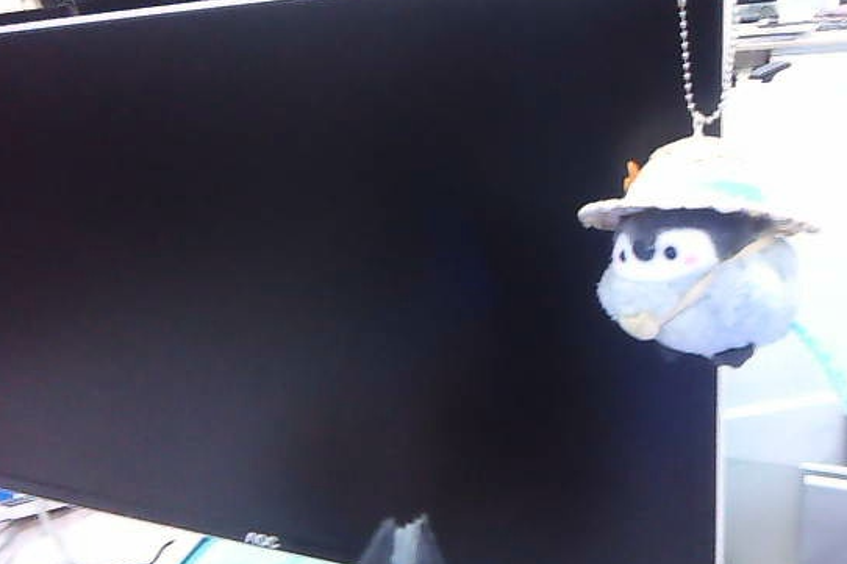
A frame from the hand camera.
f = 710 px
Input: Camera view: the monitor seen at x=282, y=266 left or right of the gripper? Reply in plain English.
Output: Pretty sure it's left.
Input: Would the gripper still be short of the monitor seen at x=282, y=266 after advancing 5in in the direction it points?
Output: Yes
